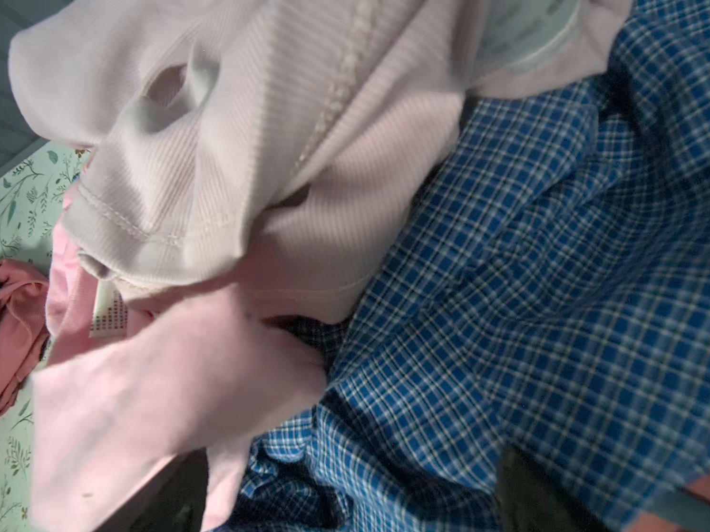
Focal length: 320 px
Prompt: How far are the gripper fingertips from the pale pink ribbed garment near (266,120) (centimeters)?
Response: approx. 8.7cm

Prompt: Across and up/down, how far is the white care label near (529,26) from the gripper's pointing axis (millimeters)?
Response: 51mm right; 106mm up

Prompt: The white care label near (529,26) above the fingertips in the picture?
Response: yes

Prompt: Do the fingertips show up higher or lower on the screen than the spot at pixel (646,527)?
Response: higher

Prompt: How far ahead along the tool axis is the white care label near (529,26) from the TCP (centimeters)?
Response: approx. 4.9cm

